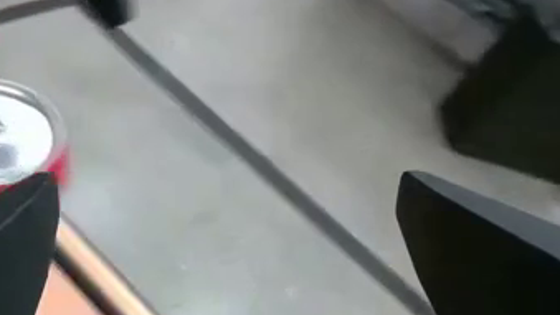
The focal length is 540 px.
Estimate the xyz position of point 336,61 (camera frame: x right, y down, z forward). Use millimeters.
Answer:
(228, -406, 2308)

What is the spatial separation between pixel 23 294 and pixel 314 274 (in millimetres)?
1485

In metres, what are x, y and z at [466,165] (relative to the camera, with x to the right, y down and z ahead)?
(0.696, 0.024, 2.198)

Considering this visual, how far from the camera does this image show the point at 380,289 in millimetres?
1605

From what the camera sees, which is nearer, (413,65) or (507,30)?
(507,30)

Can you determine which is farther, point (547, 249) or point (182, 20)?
point (182, 20)

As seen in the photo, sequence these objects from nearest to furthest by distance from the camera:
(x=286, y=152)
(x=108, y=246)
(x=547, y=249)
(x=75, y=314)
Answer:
1. (x=547, y=249)
2. (x=75, y=314)
3. (x=108, y=246)
4. (x=286, y=152)

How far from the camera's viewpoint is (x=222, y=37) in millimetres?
2083

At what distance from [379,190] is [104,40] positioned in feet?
3.49

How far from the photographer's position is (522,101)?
205.4cm

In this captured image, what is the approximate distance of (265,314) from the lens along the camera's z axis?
138.0 centimetres

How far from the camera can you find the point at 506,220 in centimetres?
8.9

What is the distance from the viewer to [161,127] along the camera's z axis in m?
1.63

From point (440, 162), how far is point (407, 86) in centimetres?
42.1

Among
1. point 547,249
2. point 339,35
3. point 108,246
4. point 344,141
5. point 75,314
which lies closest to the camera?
point 547,249

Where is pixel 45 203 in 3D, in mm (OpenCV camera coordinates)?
(-41, 8, 91)

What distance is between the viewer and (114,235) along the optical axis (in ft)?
4.33

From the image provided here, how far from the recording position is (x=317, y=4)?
257.1cm

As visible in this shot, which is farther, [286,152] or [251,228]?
[286,152]

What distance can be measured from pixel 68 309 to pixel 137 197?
1172 millimetres

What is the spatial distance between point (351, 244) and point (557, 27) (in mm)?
1055

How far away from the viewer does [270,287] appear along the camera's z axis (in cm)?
143.7

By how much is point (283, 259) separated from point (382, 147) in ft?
2.36
